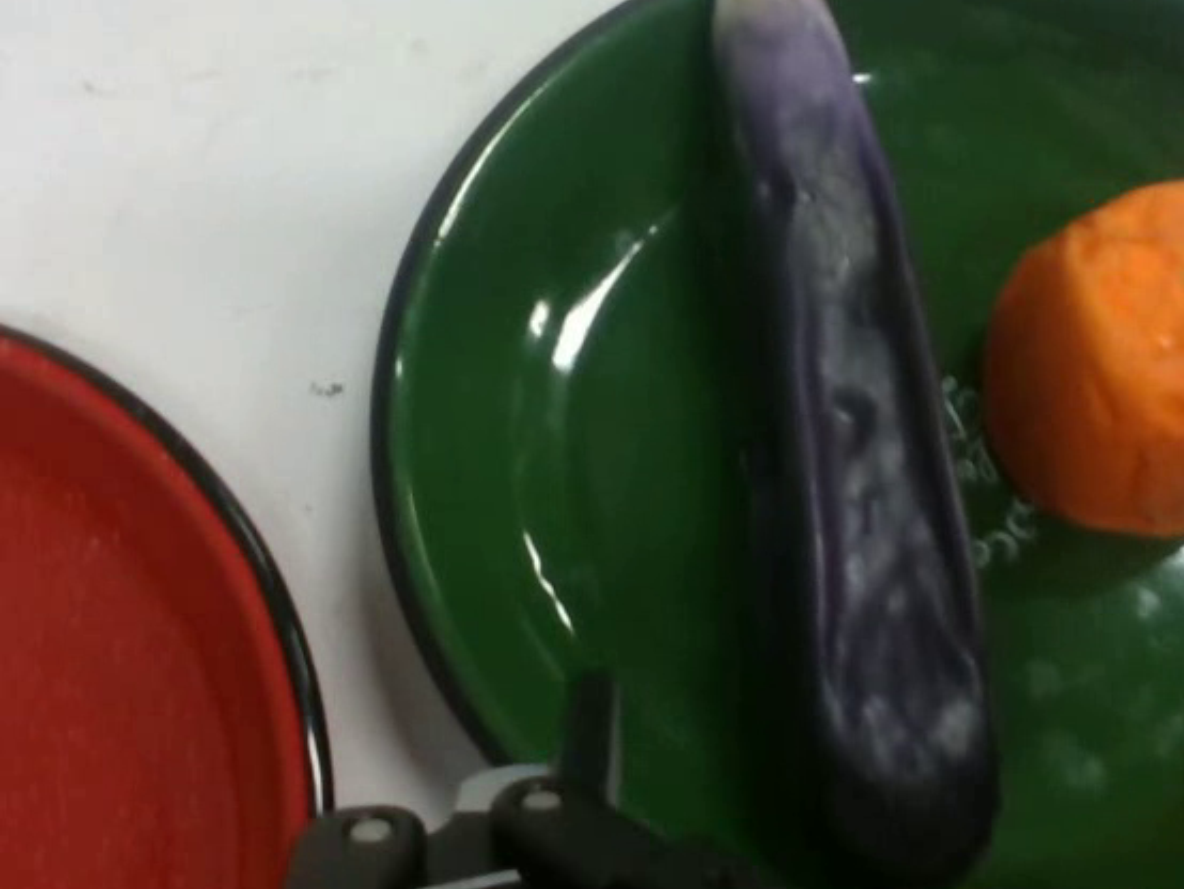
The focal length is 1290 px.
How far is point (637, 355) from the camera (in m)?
0.285
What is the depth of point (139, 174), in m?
0.312
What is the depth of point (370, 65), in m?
0.320
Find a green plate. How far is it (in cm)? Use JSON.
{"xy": [567, 396], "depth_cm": 28.0}
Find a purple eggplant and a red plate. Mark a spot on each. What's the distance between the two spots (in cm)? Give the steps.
Purple eggplant: at (877, 556), depth: about 23.1 cm
Red plate: at (163, 749), depth: about 25.7 cm
Difference in the image plane: about 14.3 cm
Depth difference = 25.7 - 23.1 = 2.6 cm
Straight-line distance = sqrt(difference in the image plane^2 + depth difference^2) = sqrt(14.3^2 + 2.6^2) = 14.5 cm
